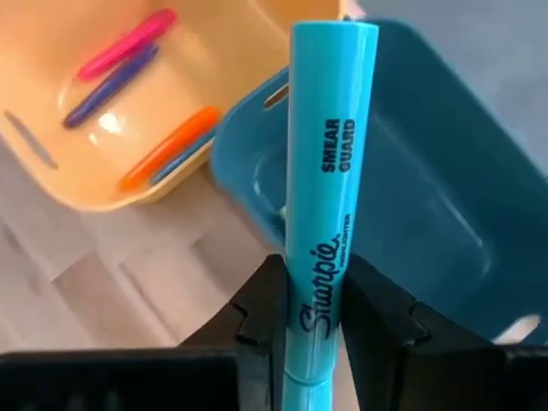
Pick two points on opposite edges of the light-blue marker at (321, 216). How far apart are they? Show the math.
Actual size ~ 1.6 cm
Endpoints: (286, 212), (354, 220)
Size in the image = sqrt((354 - 286)**2 + (220 - 212)**2) = 68 px
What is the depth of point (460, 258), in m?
0.271
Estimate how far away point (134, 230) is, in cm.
27.4
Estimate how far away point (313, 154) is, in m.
0.081
